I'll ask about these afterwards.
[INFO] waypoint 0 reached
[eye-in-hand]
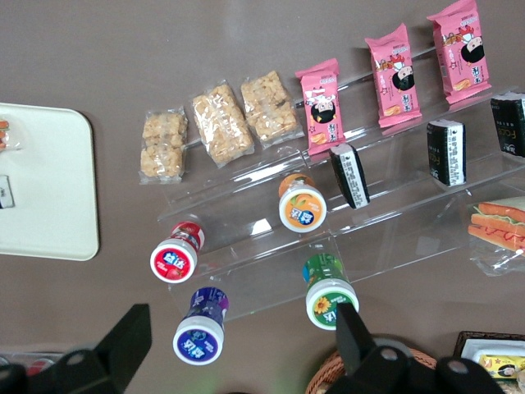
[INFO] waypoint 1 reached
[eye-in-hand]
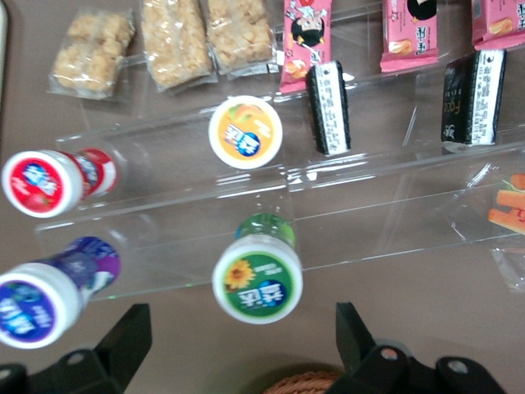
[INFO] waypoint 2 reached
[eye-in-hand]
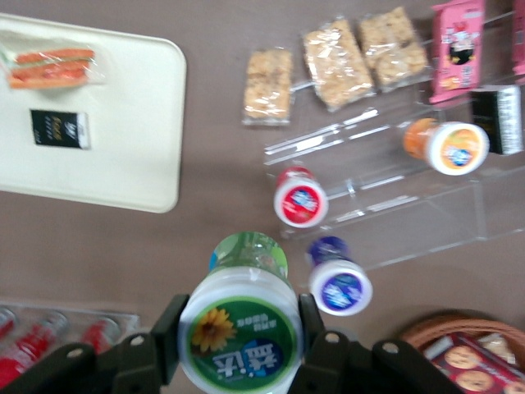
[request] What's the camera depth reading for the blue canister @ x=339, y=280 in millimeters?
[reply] Approx. 304 millimeters
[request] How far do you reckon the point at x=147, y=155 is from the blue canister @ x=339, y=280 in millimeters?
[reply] Approx. 360 millimeters
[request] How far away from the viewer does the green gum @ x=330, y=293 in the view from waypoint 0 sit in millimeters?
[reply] Approx. 328 millimeters
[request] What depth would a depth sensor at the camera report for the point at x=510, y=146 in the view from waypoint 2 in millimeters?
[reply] Approx. 348 millimeters
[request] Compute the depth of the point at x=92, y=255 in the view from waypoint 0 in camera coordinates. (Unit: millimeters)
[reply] Approx. 568 millimeters
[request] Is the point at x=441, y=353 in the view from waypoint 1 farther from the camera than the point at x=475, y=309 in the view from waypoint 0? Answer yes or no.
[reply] No
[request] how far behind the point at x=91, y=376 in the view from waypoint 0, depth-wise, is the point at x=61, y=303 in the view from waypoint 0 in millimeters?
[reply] Approx. 518 millimeters
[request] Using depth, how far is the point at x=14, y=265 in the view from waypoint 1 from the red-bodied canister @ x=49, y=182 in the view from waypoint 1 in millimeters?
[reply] Approx. 302 millimeters
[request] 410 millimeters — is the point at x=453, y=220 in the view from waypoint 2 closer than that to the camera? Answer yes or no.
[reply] No
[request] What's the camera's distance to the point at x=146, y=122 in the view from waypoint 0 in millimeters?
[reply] Approx. 488 millimeters
